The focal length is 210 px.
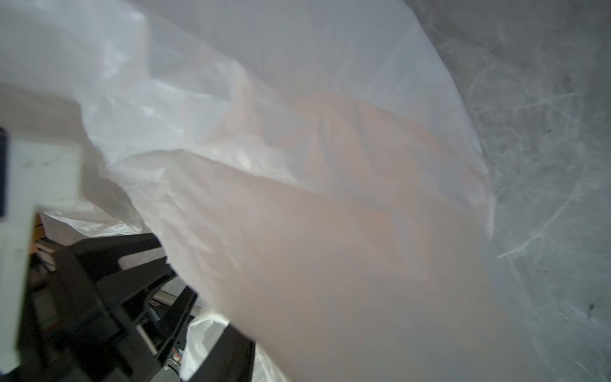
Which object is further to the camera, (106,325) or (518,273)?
(518,273)

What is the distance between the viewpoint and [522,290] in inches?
6.54

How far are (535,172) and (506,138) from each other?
0.094 feet

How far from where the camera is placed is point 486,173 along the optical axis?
0.15 metres

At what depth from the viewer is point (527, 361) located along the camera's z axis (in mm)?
179

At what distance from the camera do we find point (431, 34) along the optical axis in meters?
0.14

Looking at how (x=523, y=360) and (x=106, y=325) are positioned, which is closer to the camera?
(x=106, y=325)

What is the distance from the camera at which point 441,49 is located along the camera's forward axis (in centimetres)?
14.0

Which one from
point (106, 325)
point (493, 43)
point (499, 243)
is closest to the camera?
point (106, 325)

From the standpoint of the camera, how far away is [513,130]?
0.14m

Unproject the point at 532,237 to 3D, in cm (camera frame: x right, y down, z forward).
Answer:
(16.9, 3.6, 15.4)

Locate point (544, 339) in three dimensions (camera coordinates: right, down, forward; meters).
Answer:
(0.196, 0.115, 0.171)

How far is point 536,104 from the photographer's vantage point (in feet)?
0.44

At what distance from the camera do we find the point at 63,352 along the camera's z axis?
0.312 feet

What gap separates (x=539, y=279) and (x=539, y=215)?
0.162 ft

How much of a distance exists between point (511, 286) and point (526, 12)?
0.18 metres
